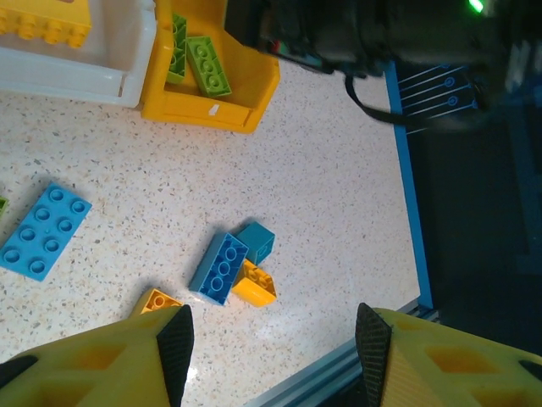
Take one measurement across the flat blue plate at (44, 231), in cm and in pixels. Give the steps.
Real span ≈ 6.3 cm
Edges: (17, 271), (70, 191)
Span in the image = √((70 − 17)² + (271 − 191)²) = 96 px
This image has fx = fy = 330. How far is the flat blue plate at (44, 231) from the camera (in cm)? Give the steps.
Depth = focal length × real span / span in the image = 330 × 6.3 / 96 = 21.7 cm
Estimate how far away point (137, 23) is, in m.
0.24
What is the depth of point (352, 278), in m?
0.49
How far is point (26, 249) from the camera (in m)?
0.22
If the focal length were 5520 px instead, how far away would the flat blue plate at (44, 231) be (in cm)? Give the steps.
Depth = focal length × real span / span in the image = 5520 × 6.3 / 96 = 362.2 cm
